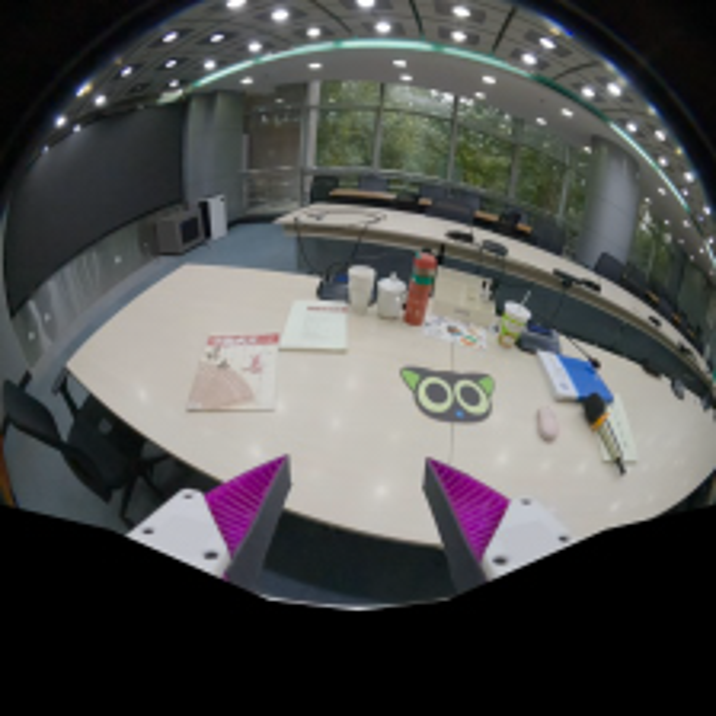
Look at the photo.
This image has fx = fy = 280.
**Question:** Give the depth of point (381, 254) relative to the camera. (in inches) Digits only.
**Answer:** 81.9

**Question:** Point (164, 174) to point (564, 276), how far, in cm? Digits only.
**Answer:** 494.5

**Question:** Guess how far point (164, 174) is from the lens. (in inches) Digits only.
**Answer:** 102.6

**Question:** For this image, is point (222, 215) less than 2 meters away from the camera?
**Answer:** No.

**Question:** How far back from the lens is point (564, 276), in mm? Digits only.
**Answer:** 1548

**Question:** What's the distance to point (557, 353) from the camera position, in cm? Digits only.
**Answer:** 79.4

